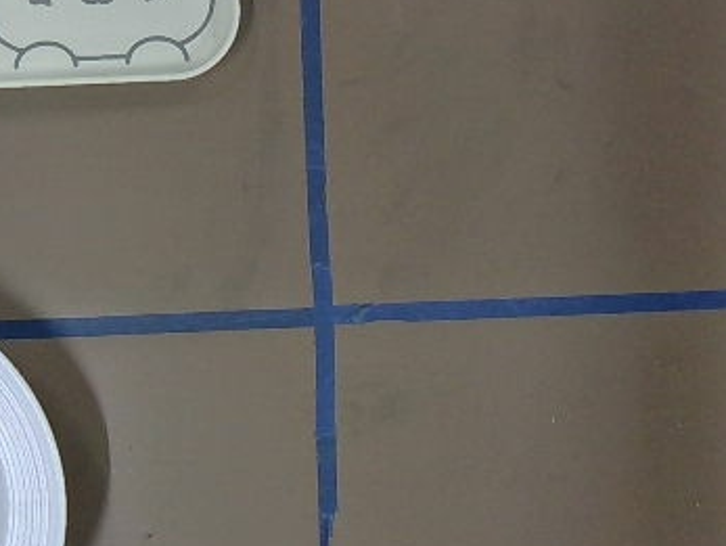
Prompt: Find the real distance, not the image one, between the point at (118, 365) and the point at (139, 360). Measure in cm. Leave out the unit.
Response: 1.1

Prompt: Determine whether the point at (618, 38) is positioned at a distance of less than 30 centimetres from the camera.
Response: no

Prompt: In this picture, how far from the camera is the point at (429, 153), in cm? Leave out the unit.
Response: 50.4

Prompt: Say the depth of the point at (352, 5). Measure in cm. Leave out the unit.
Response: 49.4

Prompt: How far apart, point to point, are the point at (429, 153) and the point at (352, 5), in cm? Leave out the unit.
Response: 8.6

